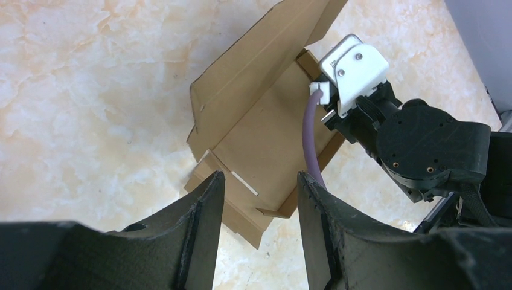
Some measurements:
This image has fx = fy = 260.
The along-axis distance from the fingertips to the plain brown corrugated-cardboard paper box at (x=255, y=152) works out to 14.8 cm.
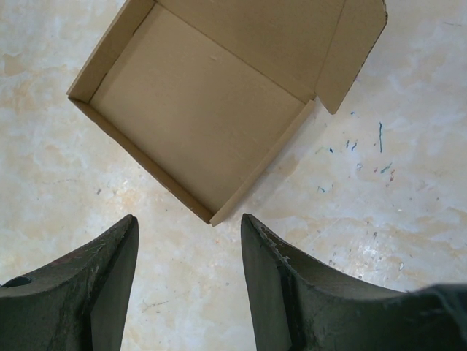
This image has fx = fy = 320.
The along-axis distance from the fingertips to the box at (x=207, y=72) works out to 19.3 cm.
